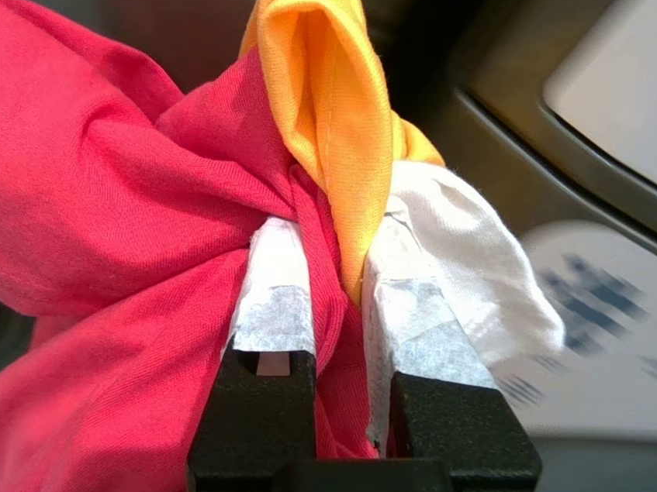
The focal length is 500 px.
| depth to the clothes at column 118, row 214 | 12.0 centimetres |
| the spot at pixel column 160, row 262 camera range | 11.9 centimetres |
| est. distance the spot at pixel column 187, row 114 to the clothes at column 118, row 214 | 3.2 centimetres |
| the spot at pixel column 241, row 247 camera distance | 12.8 centimetres |
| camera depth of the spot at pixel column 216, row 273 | 12.1 centimetres |
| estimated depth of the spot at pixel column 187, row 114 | 12.8 centimetres |
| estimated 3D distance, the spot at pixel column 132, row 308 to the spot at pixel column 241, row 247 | 3.1 centimetres |
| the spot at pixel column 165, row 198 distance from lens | 12.4 centimetres |
